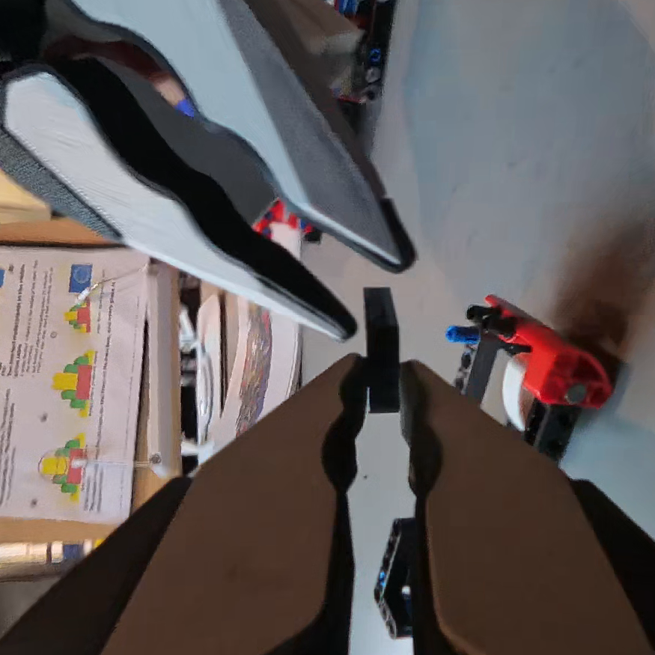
Query: How far does the camera sit from the white table located at column 560, row 14?
Result: about 18.7 cm
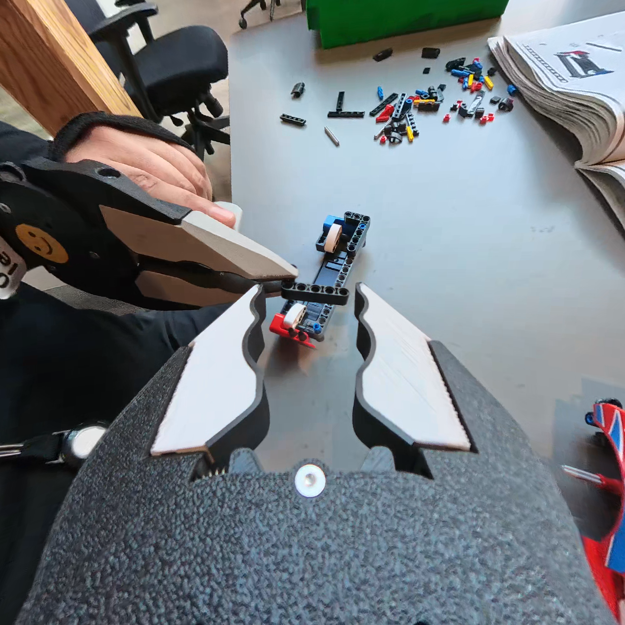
Query: How far does the camera sit from the surface at column 414, row 421?
Result: about 6.7 cm
